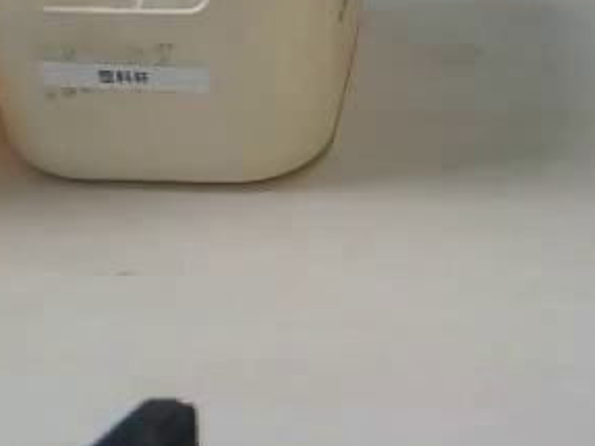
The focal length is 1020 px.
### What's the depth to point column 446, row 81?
It's 55 cm away.

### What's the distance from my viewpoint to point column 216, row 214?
I'd say 47 cm.

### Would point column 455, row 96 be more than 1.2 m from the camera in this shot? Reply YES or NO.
NO

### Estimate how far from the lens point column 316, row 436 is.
That's 35 cm.

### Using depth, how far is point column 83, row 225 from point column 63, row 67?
Roughly 7 cm.

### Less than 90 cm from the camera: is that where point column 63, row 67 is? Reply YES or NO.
YES

